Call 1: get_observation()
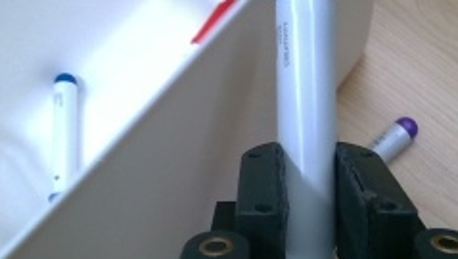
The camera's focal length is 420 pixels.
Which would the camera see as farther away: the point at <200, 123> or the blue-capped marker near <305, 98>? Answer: the point at <200, 123>
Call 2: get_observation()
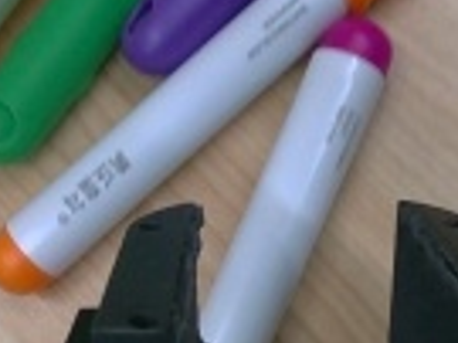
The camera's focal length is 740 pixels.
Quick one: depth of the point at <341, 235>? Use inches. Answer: 5.8 inches or so.
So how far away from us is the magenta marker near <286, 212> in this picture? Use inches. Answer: The depth is 5.4 inches.
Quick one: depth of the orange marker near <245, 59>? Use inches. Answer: About 5.7 inches.
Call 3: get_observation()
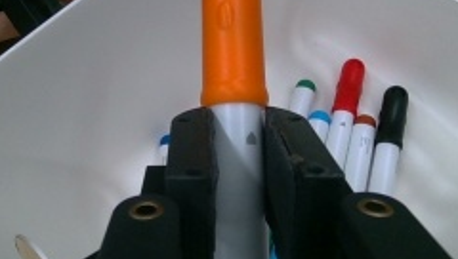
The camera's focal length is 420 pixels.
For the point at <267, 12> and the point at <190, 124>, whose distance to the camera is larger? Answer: The point at <267, 12> is deeper.
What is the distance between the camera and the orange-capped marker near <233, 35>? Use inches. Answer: The depth is 4.2 inches.
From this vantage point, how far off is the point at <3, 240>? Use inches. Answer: Looks like 6.5 inches.
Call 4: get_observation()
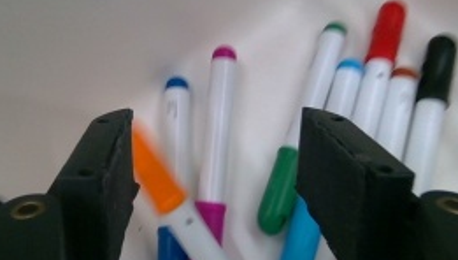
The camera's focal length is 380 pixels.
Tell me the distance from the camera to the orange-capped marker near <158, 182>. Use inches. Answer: It's about 7.8 inches away.
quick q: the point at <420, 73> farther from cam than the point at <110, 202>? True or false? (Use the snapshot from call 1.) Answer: True
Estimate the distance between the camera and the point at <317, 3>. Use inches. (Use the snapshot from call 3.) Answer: That's 11.6 inches.
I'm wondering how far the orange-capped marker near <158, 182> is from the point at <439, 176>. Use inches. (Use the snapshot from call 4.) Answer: They're about 6.1 inches apart.
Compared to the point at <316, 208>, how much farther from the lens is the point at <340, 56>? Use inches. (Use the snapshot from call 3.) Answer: Roughly 9.3 inches farther from the camera.
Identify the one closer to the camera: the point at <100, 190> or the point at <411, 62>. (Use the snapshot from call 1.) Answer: Closer: the point at <100, 190>
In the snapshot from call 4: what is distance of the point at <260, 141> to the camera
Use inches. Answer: About 9.2 inches from the camera.
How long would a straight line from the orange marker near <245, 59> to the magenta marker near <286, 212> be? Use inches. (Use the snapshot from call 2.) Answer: It comes to 1.2 inches.
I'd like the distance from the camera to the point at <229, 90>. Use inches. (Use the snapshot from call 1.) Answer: Close to 5.6 inches.
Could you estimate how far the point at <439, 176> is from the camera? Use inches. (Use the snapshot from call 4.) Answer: Its depth is about 9.0 inches.
